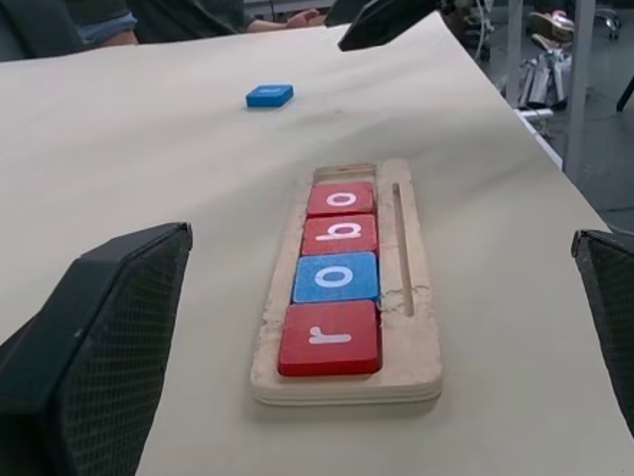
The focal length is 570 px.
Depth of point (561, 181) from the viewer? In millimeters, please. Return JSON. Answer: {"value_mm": 282}
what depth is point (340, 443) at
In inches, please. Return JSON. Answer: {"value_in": 6.5}
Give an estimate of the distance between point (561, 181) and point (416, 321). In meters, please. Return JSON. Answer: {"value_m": 0.139}
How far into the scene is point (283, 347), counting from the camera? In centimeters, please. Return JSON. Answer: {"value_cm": 18.5}
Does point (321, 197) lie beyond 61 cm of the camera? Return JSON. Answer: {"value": false}
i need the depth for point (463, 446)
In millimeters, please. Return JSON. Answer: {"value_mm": 157}
